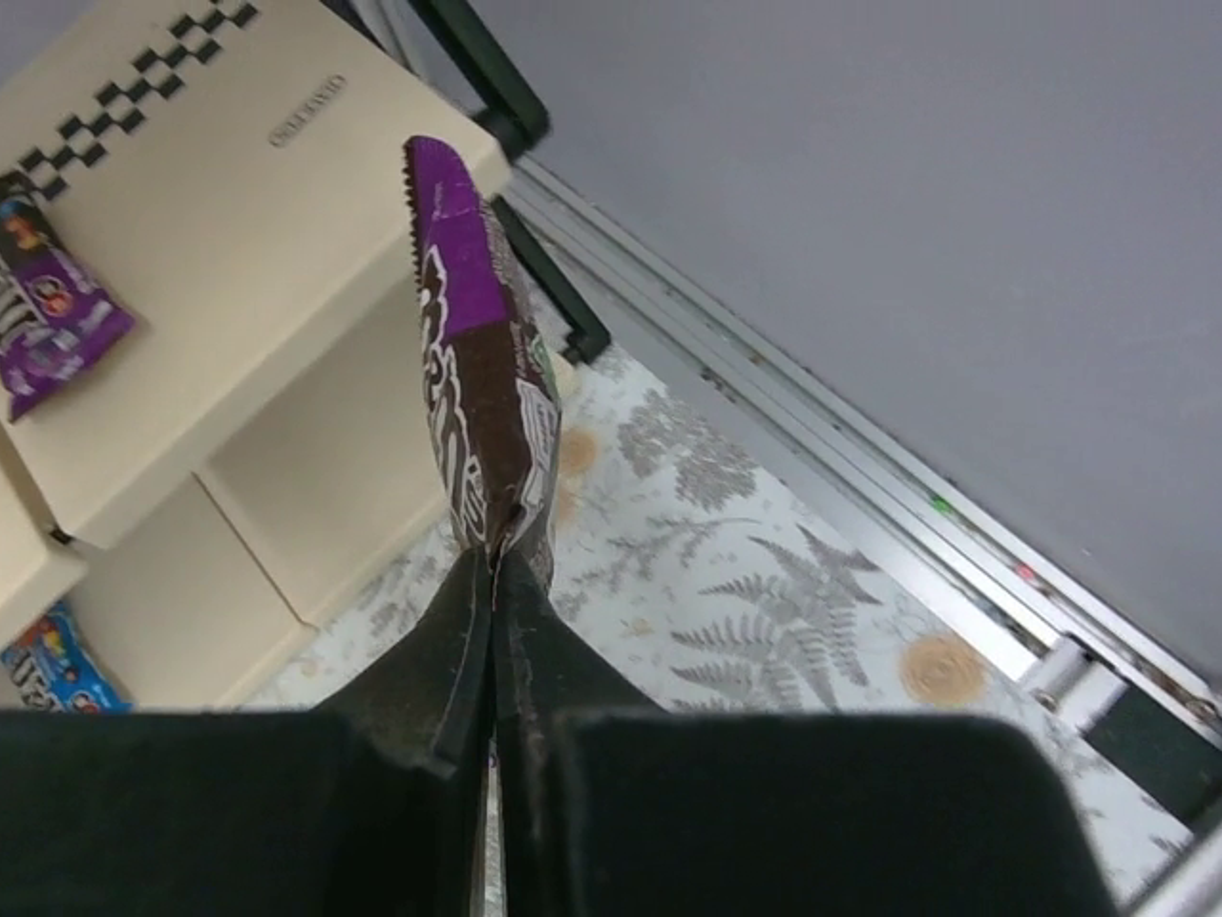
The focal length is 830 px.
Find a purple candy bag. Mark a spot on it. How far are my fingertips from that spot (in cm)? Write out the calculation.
Where the fingertips would meet: at (494, 570), depth: about 14.9 cm
Purple candy bag: at (487, 367), depth: about 15.1 cm
Ahead = object depth - fingertip depth = 15.1 - 14.9 = 0.2 cm
Right of the fingertips: about -0.1 cm
Down from the fingertips: about -3.7 cm
Straight-line distance = sqrt(ahead^2 + right^2 + down^2) = sqrt(0.2^2 + (-0.1)^2 + (-3.7)^2) = 3.7 cm
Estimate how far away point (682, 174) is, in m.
0.47
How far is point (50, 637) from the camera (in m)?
0.52
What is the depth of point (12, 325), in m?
0.33
